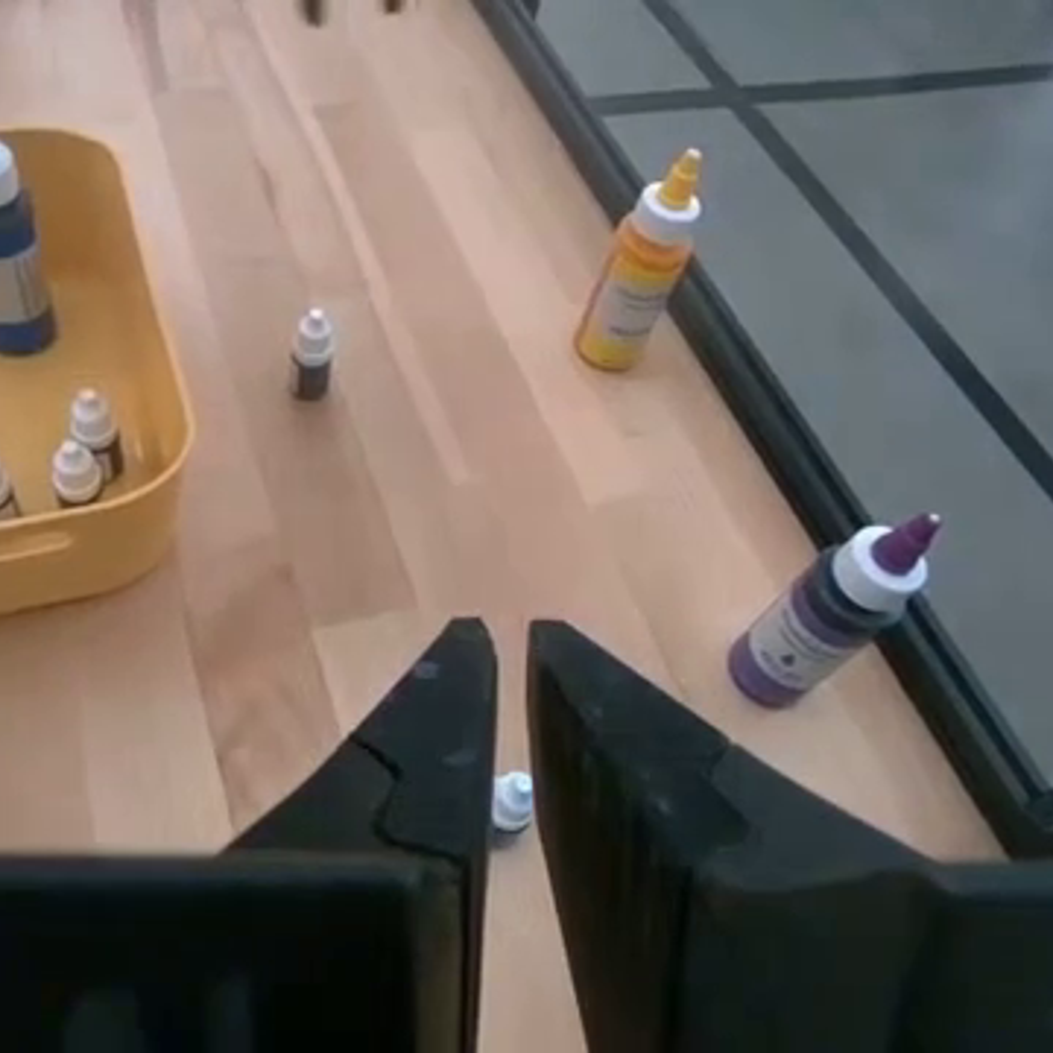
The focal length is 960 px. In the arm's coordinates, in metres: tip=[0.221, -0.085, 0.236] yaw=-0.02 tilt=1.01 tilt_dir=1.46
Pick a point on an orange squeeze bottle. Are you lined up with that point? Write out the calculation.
Orange squeeze bottle: at (642, 270)
Going straight down, the gripper lands at: (333, 1036)
Offset right in the image ≈ 0.121 m
Offset up in the image ≈ 0.307 m
Image right, in the arm's axes = (cos(yaw), sin(yaw)) = (cos(-0.02), sin(-0.02)) = (1.000, -0.020)
Image up, in the arm's axes = (-sin(yaw), cos(yaw)) = (0.020, 1.000)
Move = offset right * image right + offset up * image up = 0.121 * (1.000, -0.020) + 0.307 * (0.020, 1.000) = (0.127, 0.305) m
Target = tip + move = (0.221, -0.085) + (0.127, 0.305) = (0.348, 0.220) m
Distance to move = sqrt(0.127^2 + 0.305^2) = 0.330 m
Lined up (within 0.02 m)? 0.330 >= 0.02, so no
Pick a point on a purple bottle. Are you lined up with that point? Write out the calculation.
Purple bottle: at (826, 618)
Going straight down, the gripper lands at: (333, 1036)
Offset right in the image ≈ 0.167 m
Offset up in the image ≈ 0.129 m
Image right, in the arm's axes = (cos(yaw), sin(yaw)) = (cos(-0.02), sin(-0.02)) = (1.000, -0.020)
Image up, in the arm's axes = (-sin(yaw), cos(yaw)) = (0.020, 1.000)
Move = offset right * image right + offset up * image up = 0.167 * (1.000, -0.020) + 0.129 * (0.020, 1.000) = (0.170, 0.126) m
Target = tip + move = (0.221, -0.085) + (0.170, 0.126) = (0.391, 0.041) m
Distance to move = sqrt(0.170^2 + 0.126^2) = 0.212 m
Lined up (within 0.02 m)? 0.212 >= 0.02, so no
